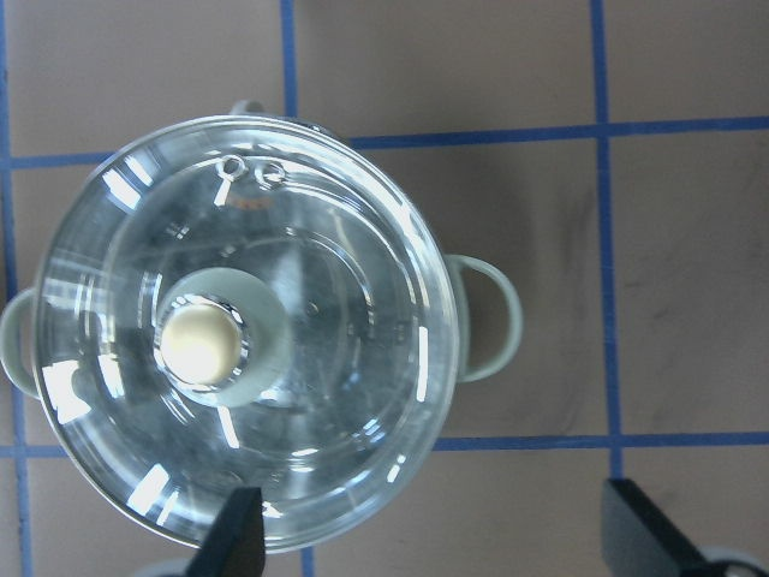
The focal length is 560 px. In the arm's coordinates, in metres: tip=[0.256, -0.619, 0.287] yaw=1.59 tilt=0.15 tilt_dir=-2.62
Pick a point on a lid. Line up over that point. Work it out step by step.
Lid: at (246, 315)
Spot straight below the gripper: (430, 404)
Error right in the picture: about -0.092 m
Error up in the picture: about 0.052 m
Picture right, in the arm's axes = (cos(yaw), sin(yaw)) = (cos(1.59), sin(1.59)) = (-0.019, 1.000)
Picture up, in the arm's axes = (-sin(yaw), cos(yaw)) = (-1.000, -0.019)
Move = error right * picture right + error up * picture up = -0.092 * (-0.019, 1.000) + 0.052 * (-1.000, -0.019) = (-0.050, -0.093) m
Target = tip + move = (0.256, -0.619) + (-0.050, -0.093) = (0.206, -0.712) m
Distance to move = sqrt((-0.050)^2 + (-0.093)^2) = 0.106 m
Already lined up (within 0.02 m)? 0.106 >= 0.02, so no
